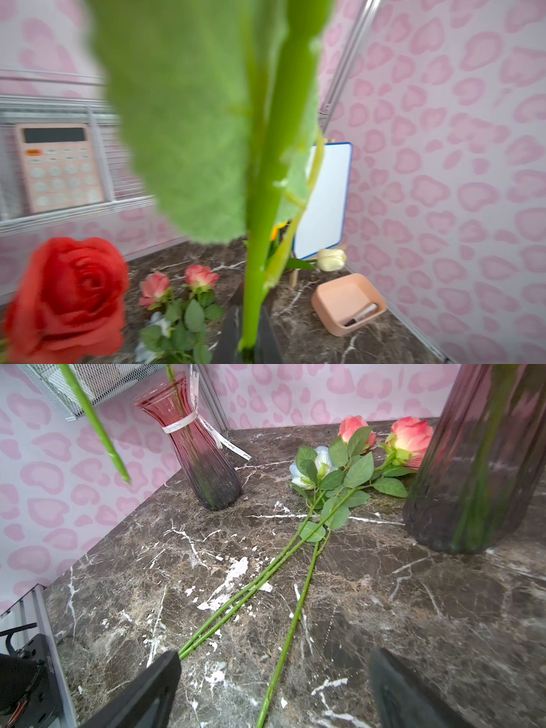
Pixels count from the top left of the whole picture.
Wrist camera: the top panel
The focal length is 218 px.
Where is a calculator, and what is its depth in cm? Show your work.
Location: (56, 165)
Endpoints: (52, 123), (68, 207)
Apparent size = √((68 − 52)² + (207 − 123)²) = 86 px
Actual size ≈ 11.8 cm
Distance from the camera = focal length × actual size / apparent size = 218 × 11.8 / 86 = 29.9 cm
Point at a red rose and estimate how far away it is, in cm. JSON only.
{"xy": [67, 302], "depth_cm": 13.3}
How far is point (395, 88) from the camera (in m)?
0.636
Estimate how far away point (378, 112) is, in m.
0.680
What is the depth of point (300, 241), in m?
0.586
